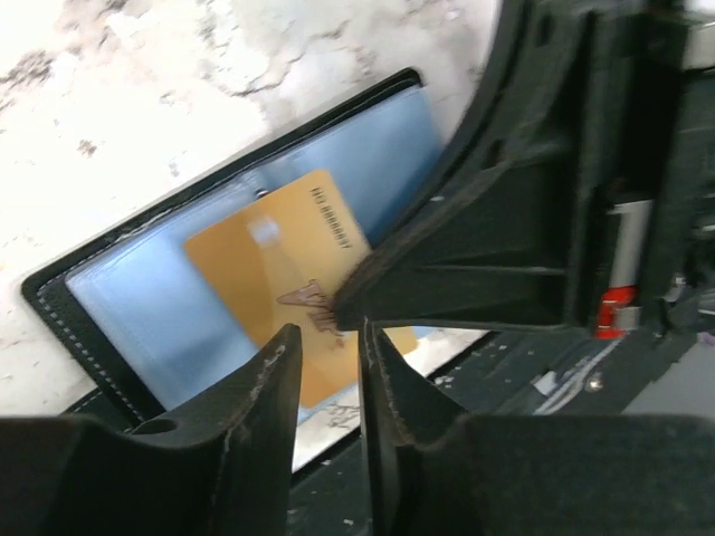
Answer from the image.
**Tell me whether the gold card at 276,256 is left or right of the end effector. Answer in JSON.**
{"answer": "left"}

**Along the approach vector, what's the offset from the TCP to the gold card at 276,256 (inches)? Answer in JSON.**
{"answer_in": 1.3}

